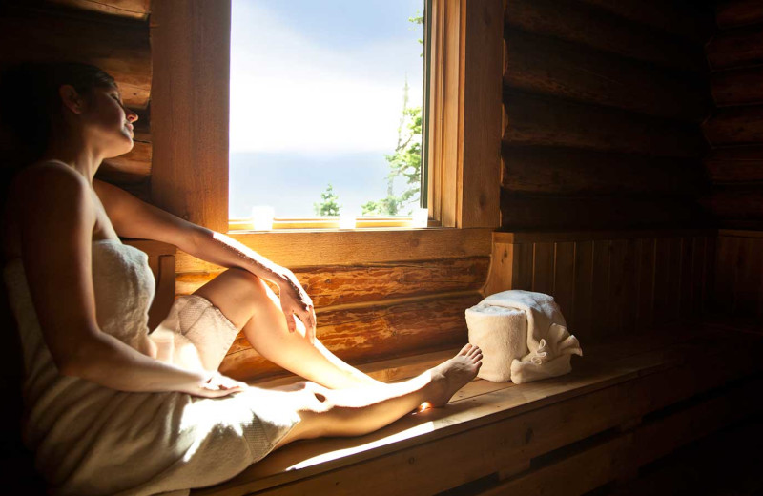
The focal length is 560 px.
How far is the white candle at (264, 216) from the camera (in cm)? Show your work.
Opposite edges: (262, 205), (262, 231)
True size ~ 9.6 cm
Size in pixels = 231 - 205 = 26 px
Distance from the camera = focal length * true size / size in pixels = 560 * 9.6 / 26 = 206.8 cm
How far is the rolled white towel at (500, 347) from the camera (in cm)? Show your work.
Opposite edges: (496, 306), (496, 382)
True size ~ 30.8 cm
Size in pixels = 382 - 306 = 76 px
Distance from the camera = focal length * true size / size in pixels = 560 * 30.8 / 76 = 226.9 cm
